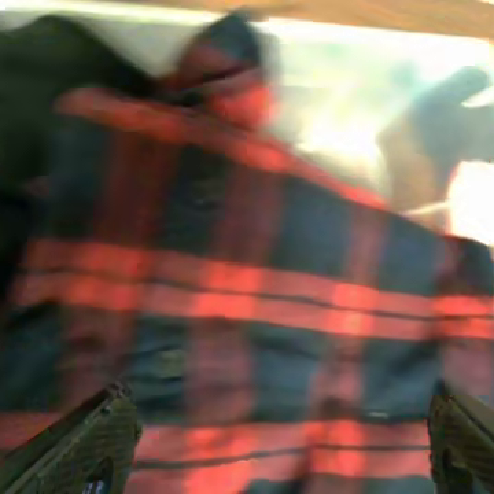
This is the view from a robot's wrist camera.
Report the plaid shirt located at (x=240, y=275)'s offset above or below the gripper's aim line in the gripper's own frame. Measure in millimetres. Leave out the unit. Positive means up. -29
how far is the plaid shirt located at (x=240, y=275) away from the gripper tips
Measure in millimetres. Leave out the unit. 112
